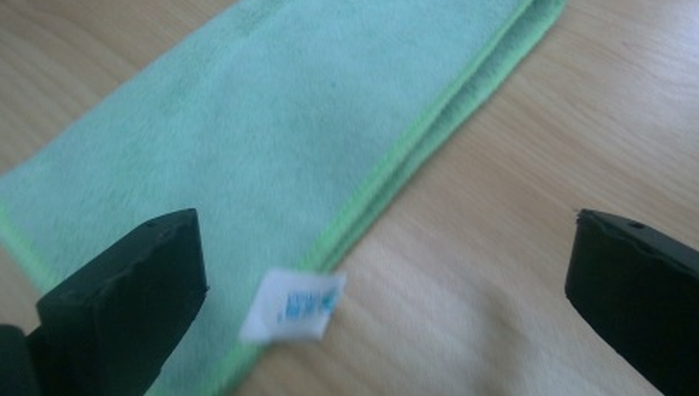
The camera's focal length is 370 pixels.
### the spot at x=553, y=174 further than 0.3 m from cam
No

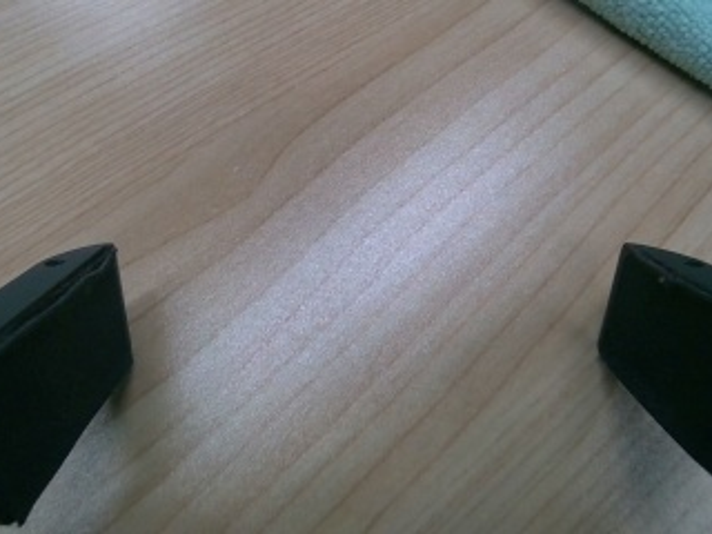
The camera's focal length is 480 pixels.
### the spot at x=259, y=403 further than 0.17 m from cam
No

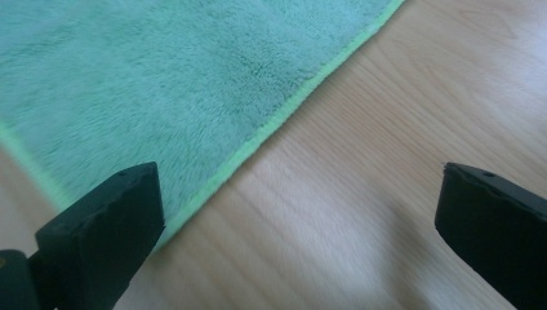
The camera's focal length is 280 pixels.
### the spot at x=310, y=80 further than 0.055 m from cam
Yes

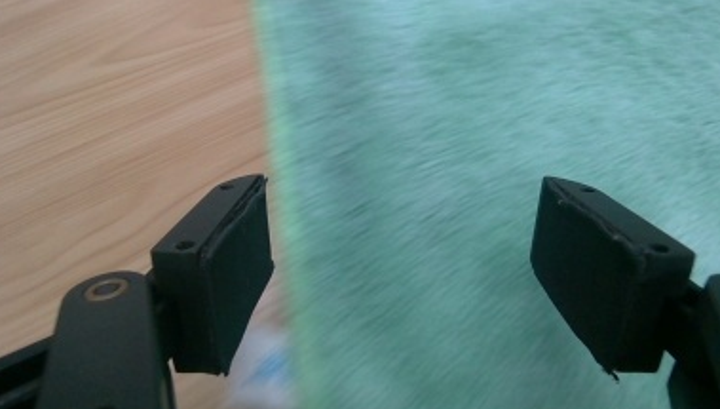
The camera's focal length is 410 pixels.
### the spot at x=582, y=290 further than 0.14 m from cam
No

